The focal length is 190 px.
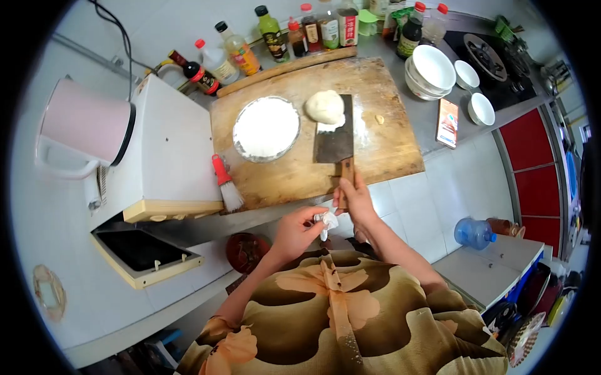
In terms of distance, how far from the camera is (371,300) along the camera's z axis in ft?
0.636

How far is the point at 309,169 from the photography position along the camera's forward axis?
1.632 ft

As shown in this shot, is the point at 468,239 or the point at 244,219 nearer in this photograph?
the point at 244,219

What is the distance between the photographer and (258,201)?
1.678 feet

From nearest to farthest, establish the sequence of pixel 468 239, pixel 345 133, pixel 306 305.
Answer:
pixel 306 305
pixel 345 133
pixel 468 239

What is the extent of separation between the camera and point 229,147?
543mm

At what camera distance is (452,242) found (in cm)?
116.5

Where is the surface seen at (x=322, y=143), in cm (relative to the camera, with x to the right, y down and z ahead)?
(4.3, -10.6, 47.0)

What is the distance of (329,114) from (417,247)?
1.214 metres

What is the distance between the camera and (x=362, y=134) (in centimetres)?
48.4

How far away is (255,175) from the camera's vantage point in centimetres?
52.2

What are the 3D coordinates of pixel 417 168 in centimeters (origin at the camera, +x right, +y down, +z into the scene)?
(30.6, -4.7, 45.9)

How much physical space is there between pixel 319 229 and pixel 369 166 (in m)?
0.222

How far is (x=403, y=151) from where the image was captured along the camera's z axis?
1.535 ft

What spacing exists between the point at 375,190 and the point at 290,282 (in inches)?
43.47

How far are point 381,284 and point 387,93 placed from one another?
1.657 ft

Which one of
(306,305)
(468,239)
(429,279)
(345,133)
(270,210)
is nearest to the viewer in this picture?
(306,305)

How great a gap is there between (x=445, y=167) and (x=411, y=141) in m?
1.025

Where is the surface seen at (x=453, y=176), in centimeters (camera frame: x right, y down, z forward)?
(114.6, -6.9, 116.1)

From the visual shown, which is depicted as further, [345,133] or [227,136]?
[227,136]

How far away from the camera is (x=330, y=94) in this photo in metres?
0.448

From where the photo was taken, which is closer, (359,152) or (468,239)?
(359,152)

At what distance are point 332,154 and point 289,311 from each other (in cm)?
35.8
